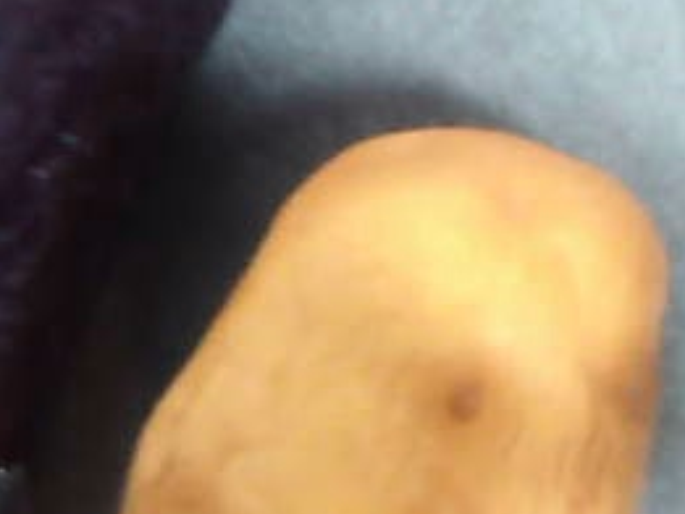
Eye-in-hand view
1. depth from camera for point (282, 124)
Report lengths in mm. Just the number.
192
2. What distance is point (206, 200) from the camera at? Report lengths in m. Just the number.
0.192
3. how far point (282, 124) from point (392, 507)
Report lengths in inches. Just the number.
3.1
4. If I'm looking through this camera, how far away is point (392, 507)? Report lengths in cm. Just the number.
13.0
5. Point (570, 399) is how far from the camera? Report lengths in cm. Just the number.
13.5
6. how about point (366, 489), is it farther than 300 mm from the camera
No.
